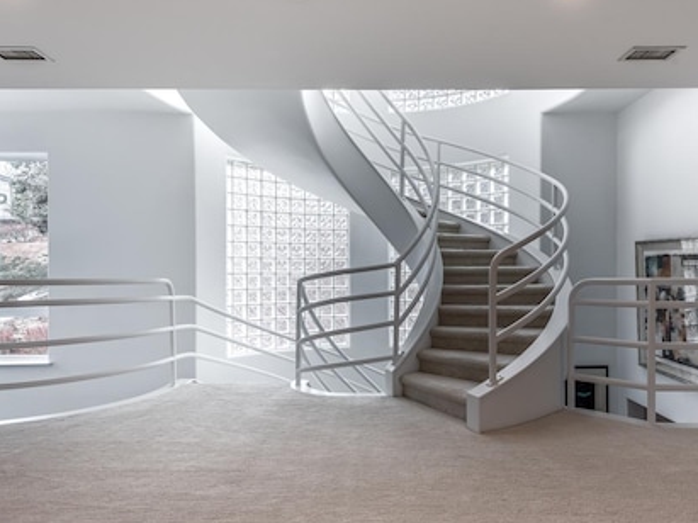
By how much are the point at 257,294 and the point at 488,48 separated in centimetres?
506

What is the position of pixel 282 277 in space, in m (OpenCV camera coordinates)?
(-0.90, 0.23, 7.59)

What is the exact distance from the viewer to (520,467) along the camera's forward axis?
2.67 meters

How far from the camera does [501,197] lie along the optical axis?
6.82 meters

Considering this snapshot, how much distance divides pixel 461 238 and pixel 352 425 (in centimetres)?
286

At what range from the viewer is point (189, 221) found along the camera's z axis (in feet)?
21.0

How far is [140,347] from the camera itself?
616 cm

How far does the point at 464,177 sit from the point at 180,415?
15.9 feet

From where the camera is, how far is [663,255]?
490 cm

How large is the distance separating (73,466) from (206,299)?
379cm

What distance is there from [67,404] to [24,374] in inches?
23.9

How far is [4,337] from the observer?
658 cm

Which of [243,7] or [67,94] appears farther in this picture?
[67,94]

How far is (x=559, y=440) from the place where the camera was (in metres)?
3.10

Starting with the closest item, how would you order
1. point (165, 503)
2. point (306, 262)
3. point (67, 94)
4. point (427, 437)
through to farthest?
1. point (165, 503)
2. point (427, 437)
3. point (67, 94)
4. point (306, 262)

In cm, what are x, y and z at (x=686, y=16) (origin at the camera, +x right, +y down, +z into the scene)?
(164, -119, 254)

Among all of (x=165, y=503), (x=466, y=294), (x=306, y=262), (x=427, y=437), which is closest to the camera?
(x=165, y=503)

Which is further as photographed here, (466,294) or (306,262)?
(306,262)

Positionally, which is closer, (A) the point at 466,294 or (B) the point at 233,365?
(A) the point at 466,294

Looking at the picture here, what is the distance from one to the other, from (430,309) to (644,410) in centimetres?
287

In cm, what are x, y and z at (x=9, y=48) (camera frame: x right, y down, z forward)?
(-188, -118, 321)

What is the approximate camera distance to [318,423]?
359 cm

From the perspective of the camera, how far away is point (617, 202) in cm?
597
